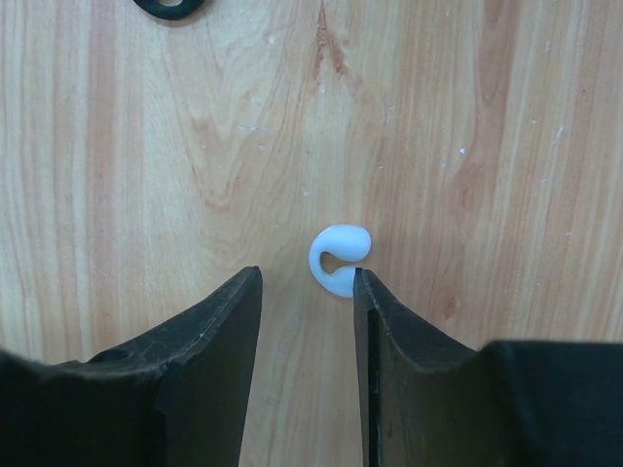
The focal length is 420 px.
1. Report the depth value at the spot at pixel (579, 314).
7.0 inches
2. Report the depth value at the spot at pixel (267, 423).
6.8 inches
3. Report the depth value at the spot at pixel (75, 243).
6.0 inches
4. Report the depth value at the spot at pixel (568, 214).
6.7 inches
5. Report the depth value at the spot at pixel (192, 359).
3.0 inches
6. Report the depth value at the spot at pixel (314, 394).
6.8 inches
